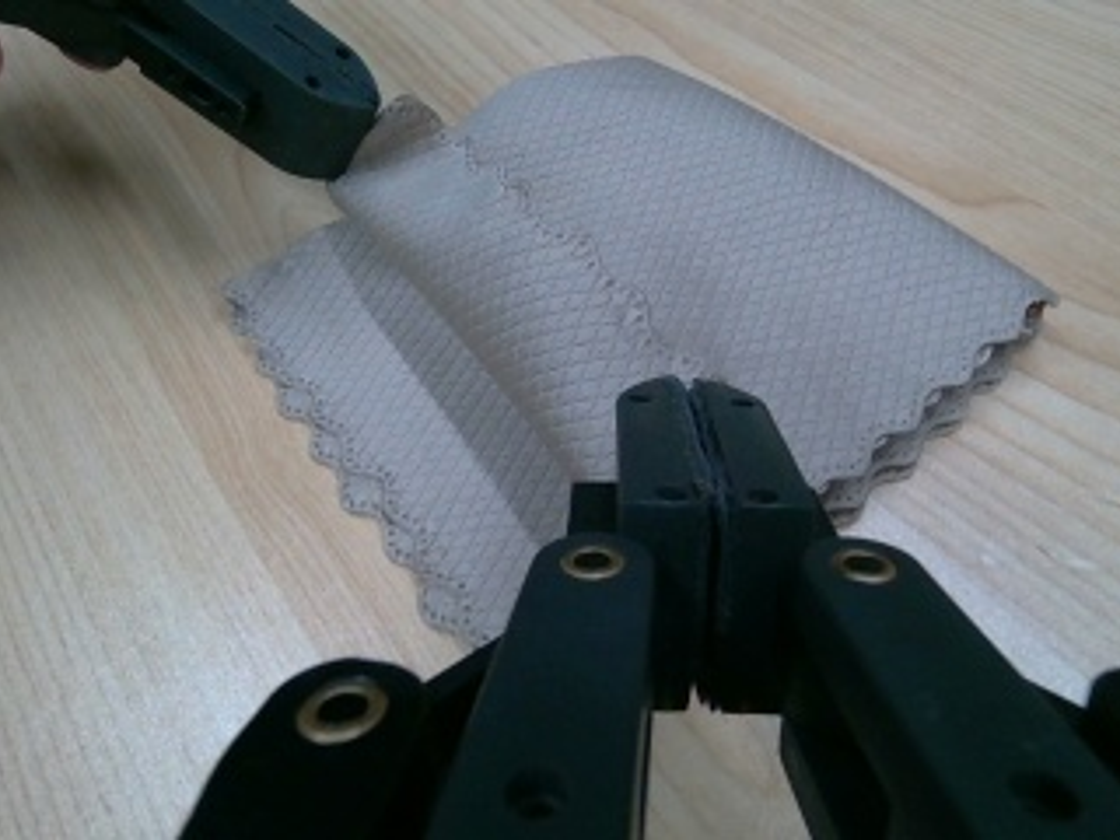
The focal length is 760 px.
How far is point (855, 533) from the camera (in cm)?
12.5
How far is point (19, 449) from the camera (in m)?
0.155
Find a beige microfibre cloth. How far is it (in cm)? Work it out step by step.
Pixel: (600, 239)
Edge pixels: (347, 506), (836, 154)
Apparent size = sqrt((836 - 347)**2 + (506 - 154)**2) = 603 px
Actual size ~ 12.0 cm
Distance from the camera = focal length * actual size / apparent size = 760 * 12.0 / 603 = 15.1 cm
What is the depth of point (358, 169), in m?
0.153
